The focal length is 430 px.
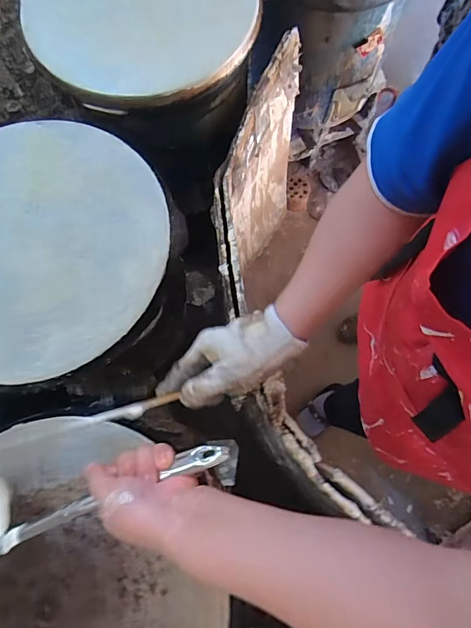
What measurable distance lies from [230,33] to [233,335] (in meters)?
0.573

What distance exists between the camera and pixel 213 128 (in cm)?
81.7

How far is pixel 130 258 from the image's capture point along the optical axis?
590 millimetres

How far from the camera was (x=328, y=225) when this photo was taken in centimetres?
43.8

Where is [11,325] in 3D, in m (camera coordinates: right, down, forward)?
(-0.292, 0.012, 0.569)

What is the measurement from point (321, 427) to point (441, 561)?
1041mm

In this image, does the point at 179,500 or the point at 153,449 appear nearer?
the point at 179,500

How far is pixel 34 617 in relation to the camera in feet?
1.667

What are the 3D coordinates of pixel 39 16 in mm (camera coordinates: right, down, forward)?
(-309, -470, 636)

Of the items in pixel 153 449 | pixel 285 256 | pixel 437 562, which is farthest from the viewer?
pixel 285 256

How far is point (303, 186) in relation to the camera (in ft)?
4.860

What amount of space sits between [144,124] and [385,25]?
1.878ft

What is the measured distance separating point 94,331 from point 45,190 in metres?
0.224

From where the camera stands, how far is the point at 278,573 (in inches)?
12.50

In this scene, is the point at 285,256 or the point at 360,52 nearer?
the point at 360,52

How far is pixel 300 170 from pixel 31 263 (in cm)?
116.7

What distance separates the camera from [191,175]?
95.4cm

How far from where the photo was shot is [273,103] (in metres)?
0.851

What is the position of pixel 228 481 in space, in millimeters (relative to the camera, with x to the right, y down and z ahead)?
(-13, 290, 797)

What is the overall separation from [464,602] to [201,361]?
11.46 inches

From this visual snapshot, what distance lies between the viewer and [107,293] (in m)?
0.581

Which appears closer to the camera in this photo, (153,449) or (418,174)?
(418,174)

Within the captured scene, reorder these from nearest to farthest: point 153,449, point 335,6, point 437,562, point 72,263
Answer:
1. point 437,562
2. point 153,449
3. point 72,263
4. point 335,6
